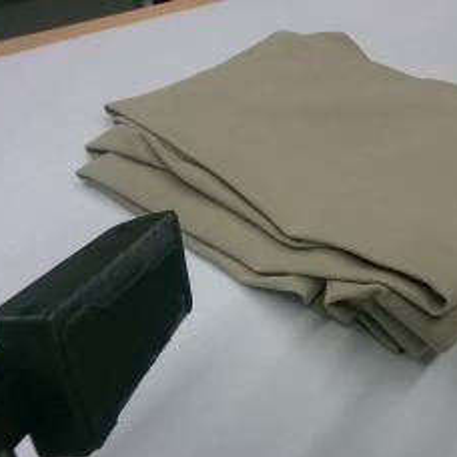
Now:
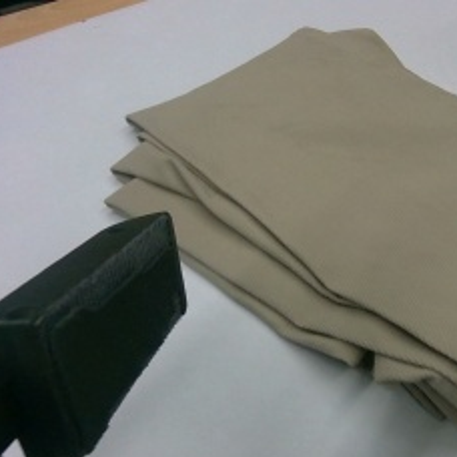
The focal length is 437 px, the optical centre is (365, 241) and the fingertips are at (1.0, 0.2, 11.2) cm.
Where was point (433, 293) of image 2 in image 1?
[386, 226]
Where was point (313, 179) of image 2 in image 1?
[279, 147]
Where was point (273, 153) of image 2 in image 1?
[243, 129]
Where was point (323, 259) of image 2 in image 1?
[283, 209]
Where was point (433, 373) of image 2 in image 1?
[380, 286]
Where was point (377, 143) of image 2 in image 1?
[342, 117]
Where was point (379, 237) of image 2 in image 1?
[339, 190]
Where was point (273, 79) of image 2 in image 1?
[248, 72]
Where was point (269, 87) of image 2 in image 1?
[244, 78]
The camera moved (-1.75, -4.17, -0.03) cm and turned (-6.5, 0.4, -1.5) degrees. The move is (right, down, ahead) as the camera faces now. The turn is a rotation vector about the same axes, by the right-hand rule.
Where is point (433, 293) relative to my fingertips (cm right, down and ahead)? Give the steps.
In image 1: (386, 226)
Lens distortion: small
Corrected for the turn = (386, 226) rotated by (6.5, -0.4, 1.5) degrees = (384, 176)
Disparity in y = 176 - 293 = -117 px
Pixels from centre = 176 - 241 = -65 px
Depth = (focal length * move down - pixels from centre * move ahead) / disparity = (437 * (-4.17) - (-65) * (-0.03)) / (-117) = (-1822.29 - 1.95) / (-117) = -1824.24 / (-117) = 15.6 cm
Right of the camera = (x - centre x) * depth / focal length = (433 - 365) * 15.6 / 437 = 2.4 cm
Down from the camera = (y - centre y) * depth / focal length = (293 - 241) * 15.6 / 437 = 1.9 cm
Offset = (right, down, depth) - fingertips = (2.4, 1.9, 15.6) - (1.0, 0.2, 11.2) = (1.4, 1.7, 4.4) cm
Would closing now pinch that exact spot? no
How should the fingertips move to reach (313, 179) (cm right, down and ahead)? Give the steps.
In image 1: (279, 147)
Lens distortion: small
Corrected for the turn = (279, 147) rotated by (6.5, -0.4, 1.5) degrees = (276, 91)
Disparity in y = 91 - 179 = -88 px
Pixels from centre = 91 - 241 = -150 px
Depth = (focal length * move down - pixels from centre * move ahead) / disparity = (437 * (-4.17) - (-150) * (-0.03)) / (-88) = (-1822.29 - 4.5) / (-88) = -1826.79 / (-88) = 20.8 cm
Right of the camera = (x - centre x) * depth / focal length = (313 - 365) * 20.8 / 437 = -2.5 cm
Down from the camera = (y - centre y) * depth / focal length = (179 - 241) * 20.8 / 437 = -3.0 cm
Offset = (right, down, depth) - fingertips = (-2.5, -3.0, 20.8) - (1.0, 0.2, 11.2) = (-3.5, -3.2, 9.6) cm
Would closing now pinch that exact spot? no
